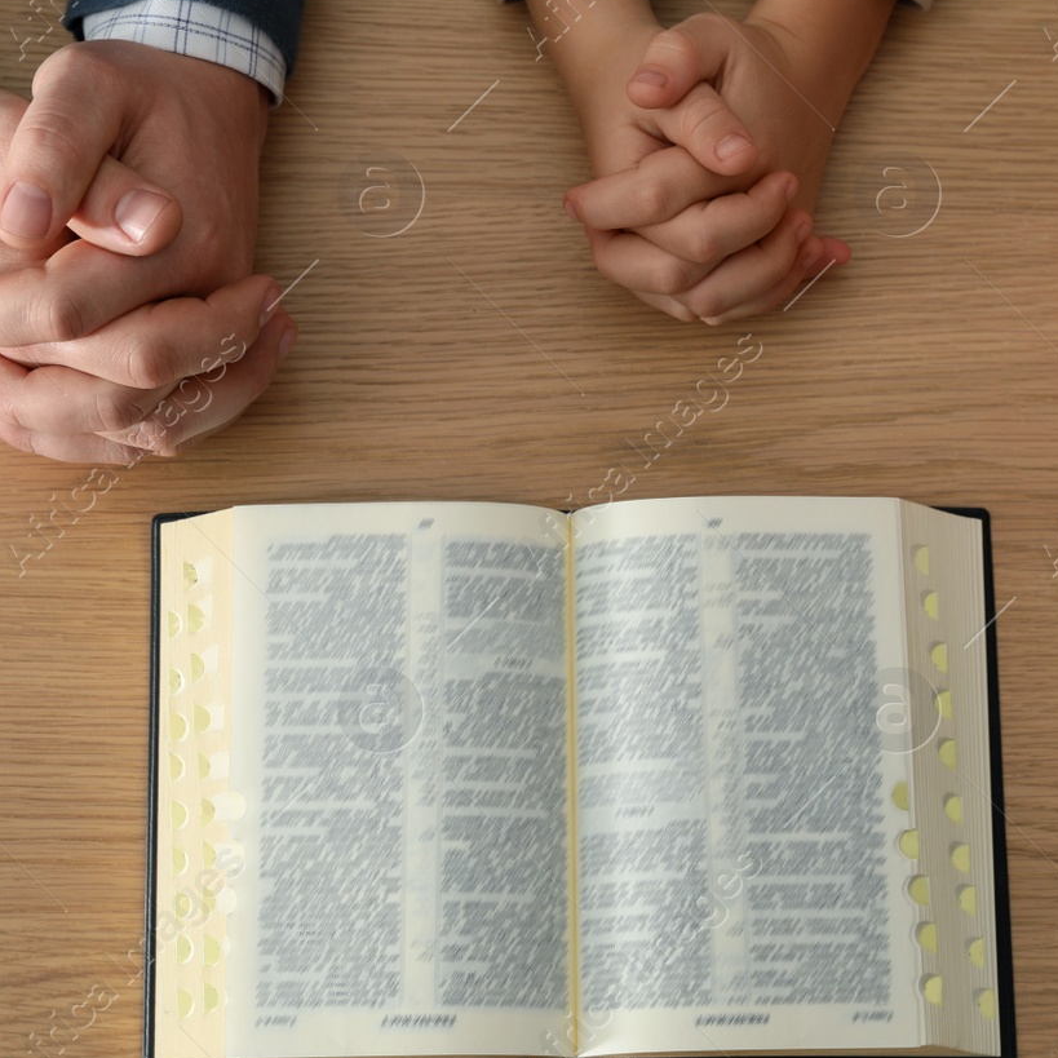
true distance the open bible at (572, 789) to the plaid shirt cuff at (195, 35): 31 cm
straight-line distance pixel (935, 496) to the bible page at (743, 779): 14 cm
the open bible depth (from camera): 65 cm
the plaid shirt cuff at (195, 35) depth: 70 cm
